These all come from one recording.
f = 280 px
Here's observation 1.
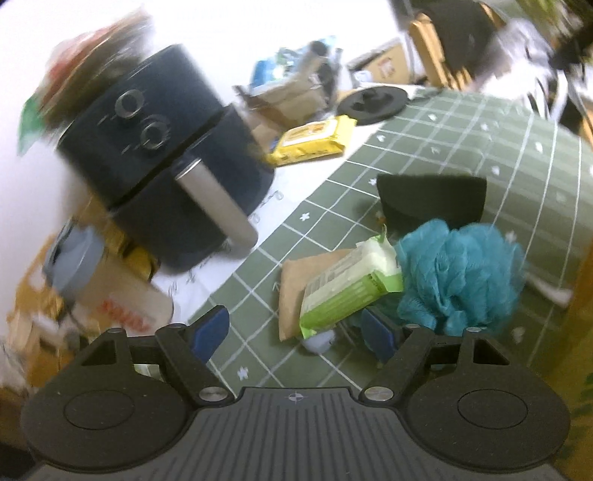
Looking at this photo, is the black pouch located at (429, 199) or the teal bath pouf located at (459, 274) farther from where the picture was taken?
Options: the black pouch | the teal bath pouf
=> the black pouch
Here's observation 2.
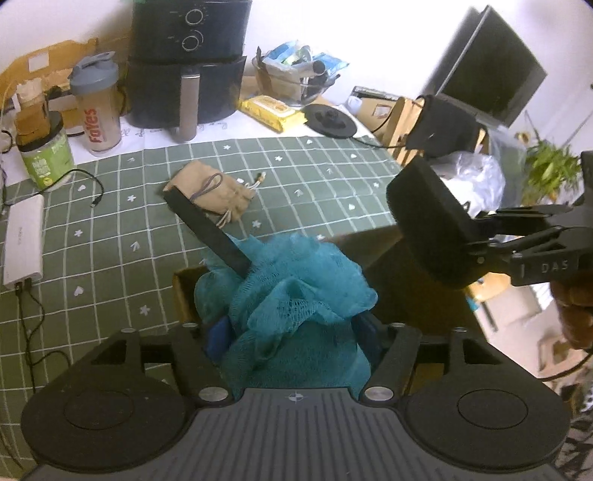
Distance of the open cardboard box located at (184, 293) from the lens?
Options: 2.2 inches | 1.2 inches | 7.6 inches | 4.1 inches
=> 7.6 inches
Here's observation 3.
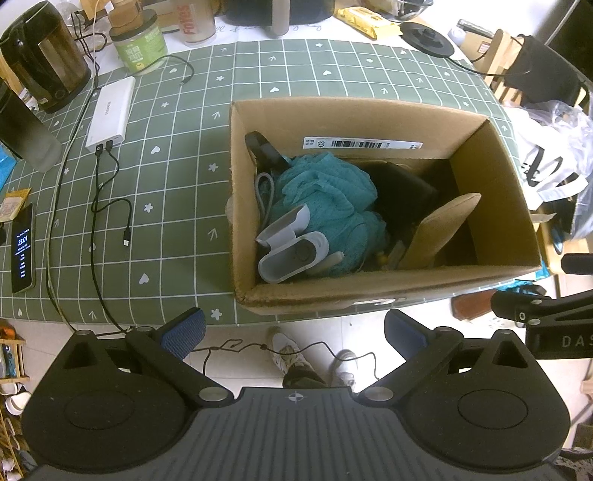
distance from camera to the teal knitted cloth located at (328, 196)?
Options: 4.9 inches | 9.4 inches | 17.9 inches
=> 9.4 inches
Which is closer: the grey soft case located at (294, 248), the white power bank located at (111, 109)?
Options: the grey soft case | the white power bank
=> the grey soft case
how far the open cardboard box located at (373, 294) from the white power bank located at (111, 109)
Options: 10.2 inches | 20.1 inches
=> 20.1 inches
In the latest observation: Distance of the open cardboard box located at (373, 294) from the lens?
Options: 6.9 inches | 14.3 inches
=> 6.9 inches
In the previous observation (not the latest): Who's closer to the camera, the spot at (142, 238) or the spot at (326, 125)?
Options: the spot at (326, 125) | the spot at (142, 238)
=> the spot at (142, 238)
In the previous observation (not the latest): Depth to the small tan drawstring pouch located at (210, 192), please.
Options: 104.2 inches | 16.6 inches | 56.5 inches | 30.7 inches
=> 16.6 inches
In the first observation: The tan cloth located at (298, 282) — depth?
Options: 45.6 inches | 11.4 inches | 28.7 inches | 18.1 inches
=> 11.4 inches
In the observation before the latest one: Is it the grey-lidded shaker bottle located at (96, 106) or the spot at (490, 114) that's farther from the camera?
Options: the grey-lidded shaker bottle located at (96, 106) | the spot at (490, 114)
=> the spot at (490, 114)
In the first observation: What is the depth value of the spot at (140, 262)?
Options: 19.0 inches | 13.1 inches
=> 19.0 inches
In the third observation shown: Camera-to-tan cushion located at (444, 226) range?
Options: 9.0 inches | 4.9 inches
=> 9.0 inches
